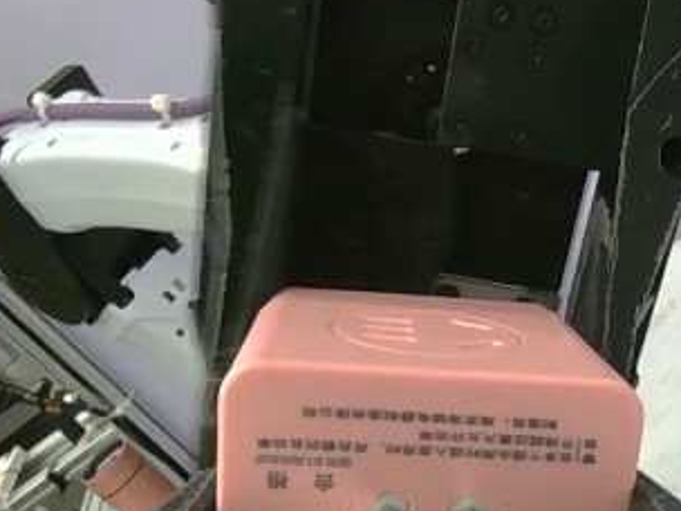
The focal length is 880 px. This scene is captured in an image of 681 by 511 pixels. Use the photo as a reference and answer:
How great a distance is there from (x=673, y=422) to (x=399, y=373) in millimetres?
585

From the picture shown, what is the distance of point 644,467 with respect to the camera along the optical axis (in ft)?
2.03

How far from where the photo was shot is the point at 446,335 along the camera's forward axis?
13.8 centimetres

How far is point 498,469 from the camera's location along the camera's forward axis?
0.389 ft

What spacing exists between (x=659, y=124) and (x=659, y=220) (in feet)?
0.07

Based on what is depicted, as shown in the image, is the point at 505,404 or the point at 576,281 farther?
the point at 576,281

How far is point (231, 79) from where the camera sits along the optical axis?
188mm

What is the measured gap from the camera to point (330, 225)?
0.720 ft

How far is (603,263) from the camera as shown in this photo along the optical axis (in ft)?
0.57

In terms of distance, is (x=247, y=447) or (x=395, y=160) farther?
(x=395, y=160)

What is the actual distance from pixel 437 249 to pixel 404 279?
0.01 m

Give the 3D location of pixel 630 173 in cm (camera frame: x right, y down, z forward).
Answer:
(6.0, -1.7, 18.0)

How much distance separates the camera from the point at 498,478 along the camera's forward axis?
119 mm

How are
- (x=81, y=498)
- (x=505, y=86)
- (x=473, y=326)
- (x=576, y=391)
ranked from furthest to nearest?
(x=81, y=498) > (x=505, y=86) > (x=473, y=326) > (x=576, y=391)

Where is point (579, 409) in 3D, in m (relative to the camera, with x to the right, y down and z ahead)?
(0.033, 0.021, 0.118)

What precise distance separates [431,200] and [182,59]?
2.051 feet

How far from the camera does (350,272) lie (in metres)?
0.22

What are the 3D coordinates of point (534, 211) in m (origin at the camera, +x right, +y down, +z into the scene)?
(0.048, -0.011, 0.216)

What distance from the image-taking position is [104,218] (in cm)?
47.1

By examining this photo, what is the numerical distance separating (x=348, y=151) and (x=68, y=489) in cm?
130.1

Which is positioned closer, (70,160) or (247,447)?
(247,447)

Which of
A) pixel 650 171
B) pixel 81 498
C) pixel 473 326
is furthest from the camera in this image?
pixel 81 498
